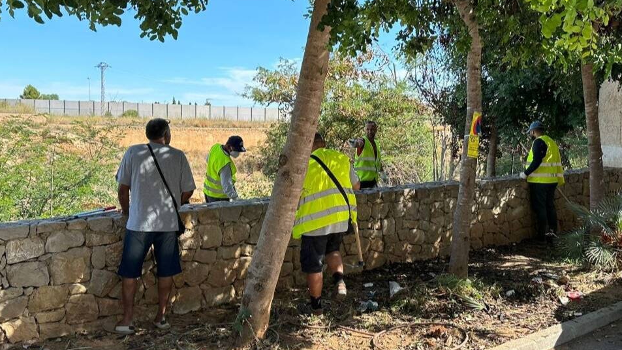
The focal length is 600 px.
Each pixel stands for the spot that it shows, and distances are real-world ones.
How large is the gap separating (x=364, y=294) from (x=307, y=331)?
4.25ft

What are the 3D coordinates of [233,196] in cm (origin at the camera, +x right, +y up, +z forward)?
(-97, -27, 751)

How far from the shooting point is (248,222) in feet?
19.9

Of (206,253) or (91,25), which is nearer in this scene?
(91,25)

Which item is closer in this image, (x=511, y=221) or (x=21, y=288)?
(x=21, y=288)

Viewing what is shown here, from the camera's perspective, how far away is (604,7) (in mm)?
5144

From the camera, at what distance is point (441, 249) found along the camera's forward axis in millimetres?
8036

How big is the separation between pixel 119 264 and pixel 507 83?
9929 millimetres

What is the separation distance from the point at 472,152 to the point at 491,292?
1461mm

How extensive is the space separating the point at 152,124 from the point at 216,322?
6.07 ft

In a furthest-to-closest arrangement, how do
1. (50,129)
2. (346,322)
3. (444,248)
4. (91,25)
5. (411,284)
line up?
(50,129) → (444,248) → (411,284) → (346,322) → (91,25)

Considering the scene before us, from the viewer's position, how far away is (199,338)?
484 cm

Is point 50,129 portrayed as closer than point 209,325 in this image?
No

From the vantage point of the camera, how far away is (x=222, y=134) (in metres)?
41.2

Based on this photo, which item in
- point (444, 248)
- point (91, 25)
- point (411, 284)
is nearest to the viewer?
point (91, 25)

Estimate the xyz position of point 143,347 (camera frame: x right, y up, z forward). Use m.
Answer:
(-1.32, -1.35, 4.71)

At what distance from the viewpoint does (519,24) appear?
6.90 meters

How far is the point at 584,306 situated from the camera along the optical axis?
598cm

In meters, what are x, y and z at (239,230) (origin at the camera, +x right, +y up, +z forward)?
(-0.72, -0.56, 5.98)

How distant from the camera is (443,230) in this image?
8.04 metres

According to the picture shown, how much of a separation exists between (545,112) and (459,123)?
1.99 m

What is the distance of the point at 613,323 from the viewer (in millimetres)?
5741

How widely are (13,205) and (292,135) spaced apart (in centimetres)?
560
